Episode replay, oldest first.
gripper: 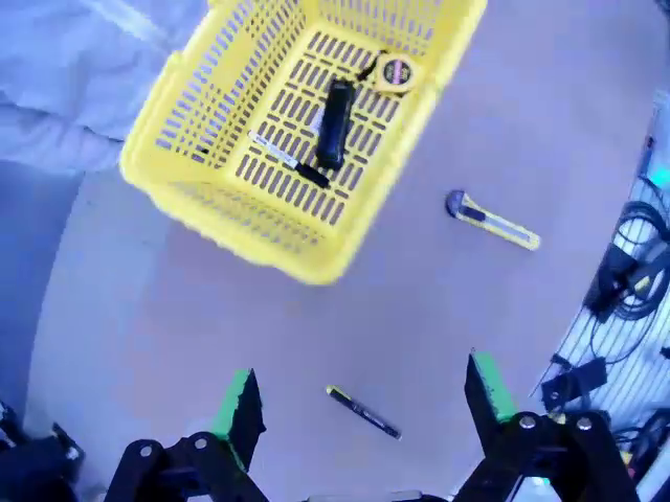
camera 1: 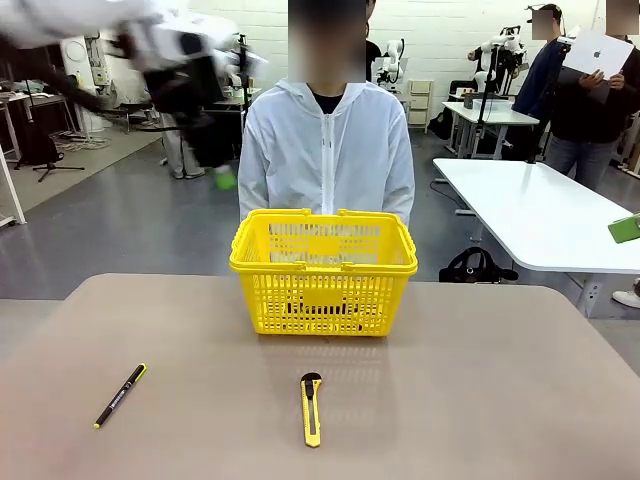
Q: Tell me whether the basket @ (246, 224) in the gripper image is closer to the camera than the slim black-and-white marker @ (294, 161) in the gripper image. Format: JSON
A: {"result": true}
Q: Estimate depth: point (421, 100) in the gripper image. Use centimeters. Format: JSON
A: {"result_cm": 31.0}
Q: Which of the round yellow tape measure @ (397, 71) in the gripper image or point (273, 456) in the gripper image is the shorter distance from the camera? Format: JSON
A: {"result": "round yellow tape measure @ (397, 71) in the gripper image"}
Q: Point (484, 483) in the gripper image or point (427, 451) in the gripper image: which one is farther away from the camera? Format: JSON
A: {"result": "point (427, 451) in the gripper image"}
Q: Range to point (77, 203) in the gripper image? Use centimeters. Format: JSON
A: {"result_cm": 153.3}
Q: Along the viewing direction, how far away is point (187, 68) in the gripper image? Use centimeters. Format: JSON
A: {"result_cm": 34.1}
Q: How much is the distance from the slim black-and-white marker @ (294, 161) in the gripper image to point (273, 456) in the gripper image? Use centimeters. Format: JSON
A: {"result_cm": 44.7}
